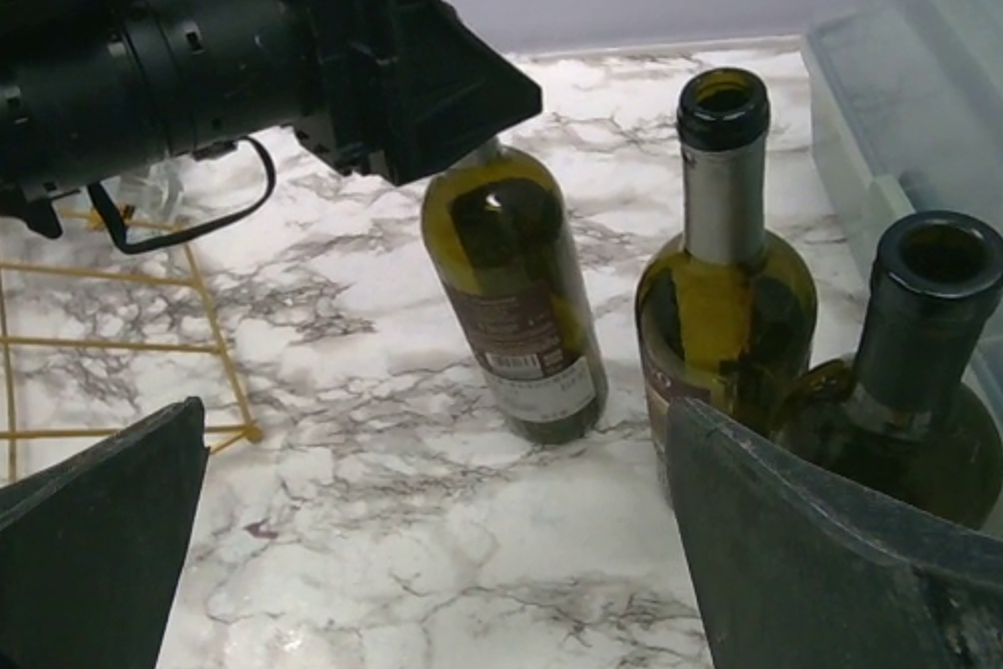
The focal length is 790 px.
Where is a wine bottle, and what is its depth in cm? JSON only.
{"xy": [493, 219], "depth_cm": 36.3}
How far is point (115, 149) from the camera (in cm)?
25.4
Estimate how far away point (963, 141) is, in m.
0.345
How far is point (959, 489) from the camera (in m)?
0.244
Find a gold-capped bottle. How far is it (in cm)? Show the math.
Position in the image: (725, 301)
Edges: (643, 273), (793, 251)
Apparent span = √((793 - 643)² + (273 - 251)²) = 152 px
True span ≈ 6.0 cm
Distance = focal length · true span / apparent span = 790 · 6.0 / 152 = 31.2 cm
